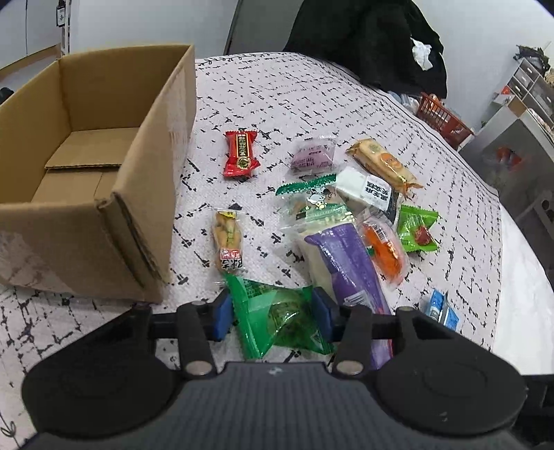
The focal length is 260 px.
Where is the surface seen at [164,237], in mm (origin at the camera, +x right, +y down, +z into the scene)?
(-59, 4, 130)

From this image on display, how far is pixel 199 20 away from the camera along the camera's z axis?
3.337ft

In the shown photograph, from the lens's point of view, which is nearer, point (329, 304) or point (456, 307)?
point (329, 304)

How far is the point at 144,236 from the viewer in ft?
0.306

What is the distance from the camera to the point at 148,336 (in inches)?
2.91

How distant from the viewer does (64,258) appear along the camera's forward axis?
85 millimetres

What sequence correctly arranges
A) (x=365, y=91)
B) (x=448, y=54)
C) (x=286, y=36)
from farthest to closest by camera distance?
(x=286, y=36), (x=448, y=54), (x=365, y=91)

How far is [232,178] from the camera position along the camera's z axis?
0.231 metres

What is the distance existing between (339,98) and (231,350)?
1.435 ft

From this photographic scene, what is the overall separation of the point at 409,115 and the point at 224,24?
4.302ft

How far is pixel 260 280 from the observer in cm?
17.5

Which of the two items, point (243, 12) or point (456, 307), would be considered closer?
point (456, 307)

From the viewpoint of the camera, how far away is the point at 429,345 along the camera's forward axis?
62 millimetres

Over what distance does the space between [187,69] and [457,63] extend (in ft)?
3.246

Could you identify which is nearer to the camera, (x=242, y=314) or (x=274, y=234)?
(x=242, y=314)

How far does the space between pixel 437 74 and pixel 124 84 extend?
0.792 metres

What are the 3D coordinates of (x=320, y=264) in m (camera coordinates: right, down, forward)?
(0.028, 0.020, 0.155)

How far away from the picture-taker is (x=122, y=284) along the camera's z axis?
10.9 centimetres

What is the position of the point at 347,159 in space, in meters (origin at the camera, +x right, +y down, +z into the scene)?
(0.092, -0.090, 0.305)

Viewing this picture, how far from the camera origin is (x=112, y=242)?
7.9 centimetres

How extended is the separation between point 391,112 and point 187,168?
444 mm

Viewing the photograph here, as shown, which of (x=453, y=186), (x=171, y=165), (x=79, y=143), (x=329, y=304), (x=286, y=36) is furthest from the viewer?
(x=286, y=36)

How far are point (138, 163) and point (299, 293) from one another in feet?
0.362
